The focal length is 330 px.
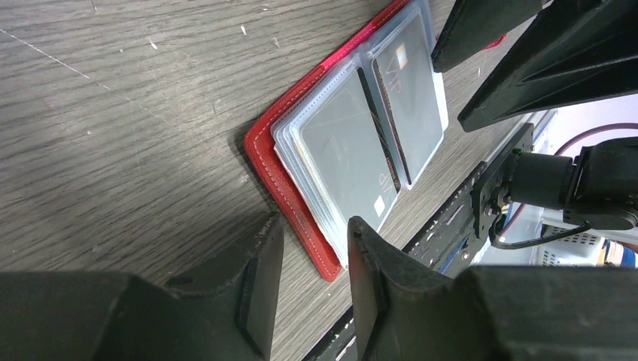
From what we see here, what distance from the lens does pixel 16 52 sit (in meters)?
0.08

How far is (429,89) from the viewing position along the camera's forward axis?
21.0 cm

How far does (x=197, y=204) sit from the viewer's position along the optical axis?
0.400 feet

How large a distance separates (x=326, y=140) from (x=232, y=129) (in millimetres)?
41

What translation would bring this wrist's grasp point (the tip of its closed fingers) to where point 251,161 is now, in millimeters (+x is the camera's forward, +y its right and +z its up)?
(-20, -24, 26)

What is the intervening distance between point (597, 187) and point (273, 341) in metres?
0.34

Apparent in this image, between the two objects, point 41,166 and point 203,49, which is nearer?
point 41,166

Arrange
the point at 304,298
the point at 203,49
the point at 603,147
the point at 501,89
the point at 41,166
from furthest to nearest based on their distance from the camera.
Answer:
the point at 603,147 → the point at 304,298 → the point at 501,89 → the point at 203,49 → the point at 41,166

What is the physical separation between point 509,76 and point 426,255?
17.9cm

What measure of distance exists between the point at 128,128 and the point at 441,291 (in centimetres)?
10.0

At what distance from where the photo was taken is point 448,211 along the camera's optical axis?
0.997ft

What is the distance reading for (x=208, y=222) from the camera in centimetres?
12.7

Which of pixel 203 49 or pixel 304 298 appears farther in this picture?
pixel 304 298

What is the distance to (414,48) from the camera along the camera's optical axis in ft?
0.62

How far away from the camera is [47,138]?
0.09 m

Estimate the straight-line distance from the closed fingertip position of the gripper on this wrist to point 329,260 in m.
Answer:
0.04

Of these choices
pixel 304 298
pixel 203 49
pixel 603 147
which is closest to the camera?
pixel 203 49

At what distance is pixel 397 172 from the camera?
0.658 ft

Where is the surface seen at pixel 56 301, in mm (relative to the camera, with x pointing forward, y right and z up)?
(32, -26, -12)

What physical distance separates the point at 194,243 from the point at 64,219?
42 mm

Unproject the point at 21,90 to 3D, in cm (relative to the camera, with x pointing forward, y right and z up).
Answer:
(8.2, -7.5, 2.3)

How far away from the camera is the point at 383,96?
0.18m

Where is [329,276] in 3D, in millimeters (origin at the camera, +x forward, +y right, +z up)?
(183, 6, -53)

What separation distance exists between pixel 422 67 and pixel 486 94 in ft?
0.17

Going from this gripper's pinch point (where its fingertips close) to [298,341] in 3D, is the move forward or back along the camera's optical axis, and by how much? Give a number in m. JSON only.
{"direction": "forward", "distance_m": 0.032}

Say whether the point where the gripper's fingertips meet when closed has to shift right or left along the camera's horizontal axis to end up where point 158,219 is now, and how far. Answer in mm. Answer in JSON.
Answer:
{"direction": "left", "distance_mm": 53}

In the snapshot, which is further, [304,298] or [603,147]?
[603,147]
